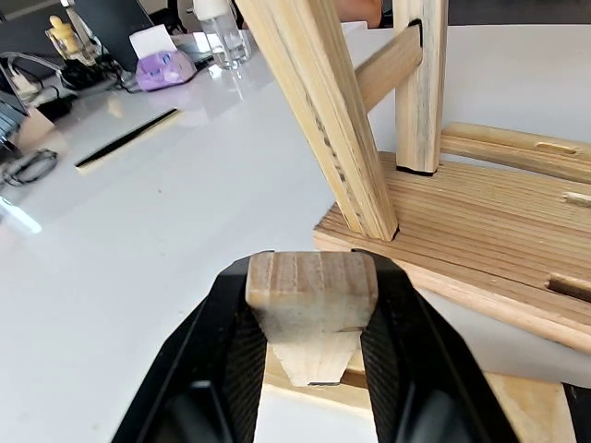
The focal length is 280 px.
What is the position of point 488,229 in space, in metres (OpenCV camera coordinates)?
(0.137, -0.008, 0.210)

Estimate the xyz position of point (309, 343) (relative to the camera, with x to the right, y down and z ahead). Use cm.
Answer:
(0.1, 3.2, 8.7)

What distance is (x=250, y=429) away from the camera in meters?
0.07

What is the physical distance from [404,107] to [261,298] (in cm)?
23.2

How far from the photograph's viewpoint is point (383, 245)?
218 mm

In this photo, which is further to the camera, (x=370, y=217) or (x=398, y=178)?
(x=398, y=178)

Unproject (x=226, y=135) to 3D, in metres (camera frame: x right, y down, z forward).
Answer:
(-0.127, -0.170, 0.455)

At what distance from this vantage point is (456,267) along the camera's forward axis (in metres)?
0.19

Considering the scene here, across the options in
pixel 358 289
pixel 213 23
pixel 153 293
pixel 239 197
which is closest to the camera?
pixel 358 289

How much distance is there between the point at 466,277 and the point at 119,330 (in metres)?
0.28

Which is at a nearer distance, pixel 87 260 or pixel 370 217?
pixel 370 217

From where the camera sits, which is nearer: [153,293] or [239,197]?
[153,293]

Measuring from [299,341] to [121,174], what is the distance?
471mm

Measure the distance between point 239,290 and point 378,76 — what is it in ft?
0.56

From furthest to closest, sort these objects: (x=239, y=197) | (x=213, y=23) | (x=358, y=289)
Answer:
1. (x=213, y=23)
2. (x=239, y=197)
3. (x=358, y=289)

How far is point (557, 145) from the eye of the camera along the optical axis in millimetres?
265

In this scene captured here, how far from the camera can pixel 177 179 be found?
15.46 inches

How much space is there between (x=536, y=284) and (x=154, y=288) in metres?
0.30

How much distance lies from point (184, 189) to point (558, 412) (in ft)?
1.31

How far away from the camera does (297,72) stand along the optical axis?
5.11 inches

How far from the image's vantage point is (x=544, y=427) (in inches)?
5.24

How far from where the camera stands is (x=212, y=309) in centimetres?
6.4

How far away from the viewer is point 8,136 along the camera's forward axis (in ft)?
1.79
